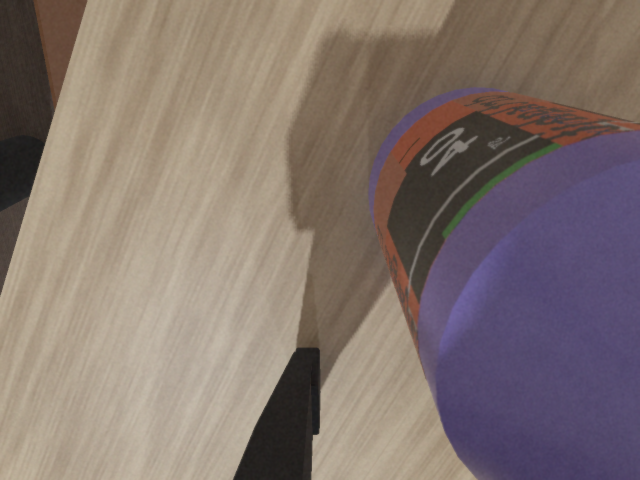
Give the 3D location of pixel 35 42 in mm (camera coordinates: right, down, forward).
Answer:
(-423, -294, 749)

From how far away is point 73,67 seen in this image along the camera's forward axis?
5.56 inches

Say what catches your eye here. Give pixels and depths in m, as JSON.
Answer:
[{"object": "bottle", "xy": [519, 278], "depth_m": 0.061}]

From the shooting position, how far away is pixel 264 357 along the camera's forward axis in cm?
17.7

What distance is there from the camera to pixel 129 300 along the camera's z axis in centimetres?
16.8

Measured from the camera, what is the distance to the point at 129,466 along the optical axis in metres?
0.194

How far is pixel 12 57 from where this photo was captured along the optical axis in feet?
2.479

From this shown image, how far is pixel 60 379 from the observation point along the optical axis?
0.587 ft

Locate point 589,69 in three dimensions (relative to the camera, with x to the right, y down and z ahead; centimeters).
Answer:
(7.7, -4.9, 14.4)

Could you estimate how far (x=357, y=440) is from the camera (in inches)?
7.52

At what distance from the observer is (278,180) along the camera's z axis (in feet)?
0.505
